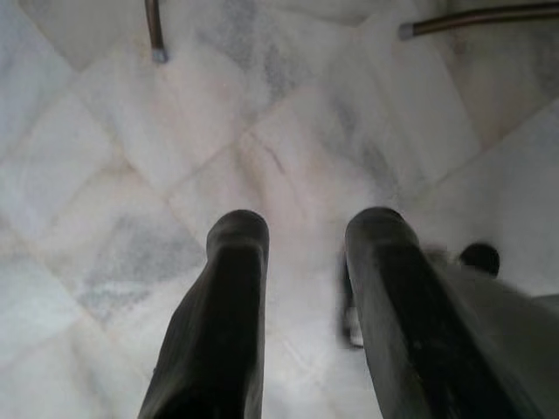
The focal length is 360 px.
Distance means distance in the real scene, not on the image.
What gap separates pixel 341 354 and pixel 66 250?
1.707ft

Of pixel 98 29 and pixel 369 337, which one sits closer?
pixel 369 337

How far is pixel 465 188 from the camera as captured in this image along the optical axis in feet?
1.966

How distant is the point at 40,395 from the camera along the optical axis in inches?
25.38

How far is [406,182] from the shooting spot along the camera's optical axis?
602 millimetres

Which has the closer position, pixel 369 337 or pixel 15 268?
pixel 369 337

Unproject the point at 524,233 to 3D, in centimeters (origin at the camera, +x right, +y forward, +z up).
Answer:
(41.4, 59.8, -4.4)

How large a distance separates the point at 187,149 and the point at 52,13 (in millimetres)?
331

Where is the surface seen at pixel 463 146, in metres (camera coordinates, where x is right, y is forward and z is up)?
(0.309, 0.598, 0.104)

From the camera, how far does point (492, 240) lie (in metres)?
0.601

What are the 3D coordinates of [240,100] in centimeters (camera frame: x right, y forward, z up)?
(-6.8, 60.8, 18.3)

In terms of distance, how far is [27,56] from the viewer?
2.035 ft

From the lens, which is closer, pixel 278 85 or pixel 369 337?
pixel 369 337

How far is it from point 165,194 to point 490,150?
0.560 metres

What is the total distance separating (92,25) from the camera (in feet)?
2.005

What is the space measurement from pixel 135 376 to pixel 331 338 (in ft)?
1.171

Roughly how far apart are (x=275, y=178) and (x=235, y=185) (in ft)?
0.231

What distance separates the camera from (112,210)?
625mm

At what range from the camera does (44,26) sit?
2.022ft

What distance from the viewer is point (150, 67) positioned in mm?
610

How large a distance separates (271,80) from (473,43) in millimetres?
347
